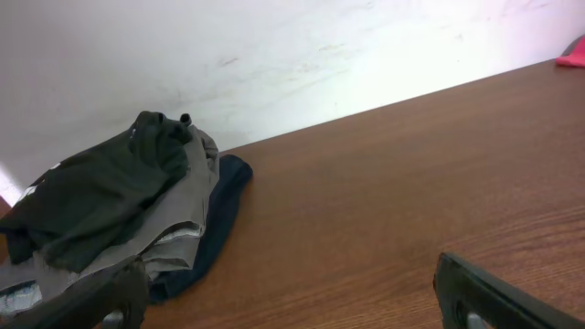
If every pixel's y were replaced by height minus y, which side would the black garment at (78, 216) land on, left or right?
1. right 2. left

2

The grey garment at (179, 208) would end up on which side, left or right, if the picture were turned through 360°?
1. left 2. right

1

